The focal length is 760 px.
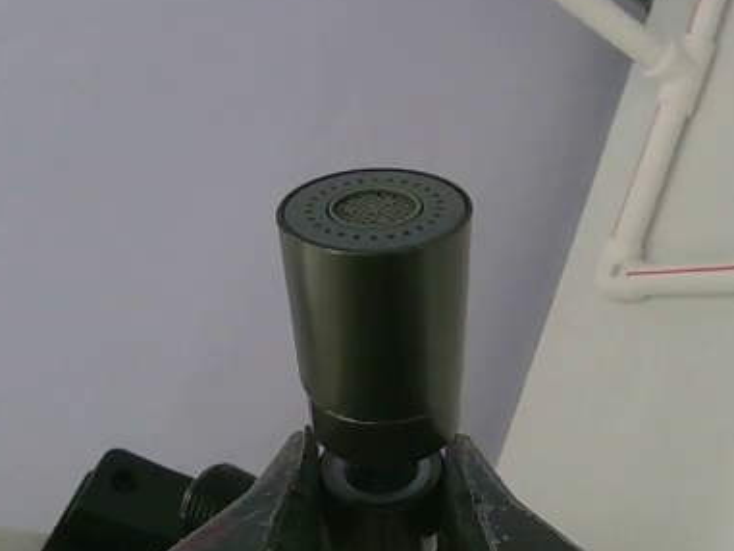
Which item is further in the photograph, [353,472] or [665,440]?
[665,440]

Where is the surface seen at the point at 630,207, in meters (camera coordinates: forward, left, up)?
(0.632, -0.222, 0.057)

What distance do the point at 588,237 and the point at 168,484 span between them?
0.590 m

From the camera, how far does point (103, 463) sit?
198 mm

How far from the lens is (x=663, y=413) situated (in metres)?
0.533

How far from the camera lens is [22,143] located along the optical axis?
0.630m

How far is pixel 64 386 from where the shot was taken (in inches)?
24.84

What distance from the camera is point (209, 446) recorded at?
671 millimetres

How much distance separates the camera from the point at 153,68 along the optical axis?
0.670m

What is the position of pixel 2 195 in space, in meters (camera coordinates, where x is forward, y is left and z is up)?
(0.623, 0.289, 0.062)

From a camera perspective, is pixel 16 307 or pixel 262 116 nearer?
pixel 16 307

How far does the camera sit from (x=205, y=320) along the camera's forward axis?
67.5 centimetres

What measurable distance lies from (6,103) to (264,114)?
0.685ft

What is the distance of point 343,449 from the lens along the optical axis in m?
0.119

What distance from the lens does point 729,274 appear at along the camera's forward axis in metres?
0.505

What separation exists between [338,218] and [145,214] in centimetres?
58.6

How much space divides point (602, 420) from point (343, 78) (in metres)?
0.394

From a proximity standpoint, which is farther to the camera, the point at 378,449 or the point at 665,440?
the point at 665,440

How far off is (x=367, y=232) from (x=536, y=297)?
719 millimetres

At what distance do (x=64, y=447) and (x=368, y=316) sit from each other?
1.957 feet

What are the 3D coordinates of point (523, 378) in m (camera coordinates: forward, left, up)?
(0.788, -0.166, -0.110)

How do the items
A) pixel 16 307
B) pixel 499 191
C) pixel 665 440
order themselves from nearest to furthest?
pixel 665 440 < pixel 16 307 < pixel 499 191

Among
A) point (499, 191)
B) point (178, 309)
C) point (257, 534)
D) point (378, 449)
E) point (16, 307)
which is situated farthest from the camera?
point (499, 191)
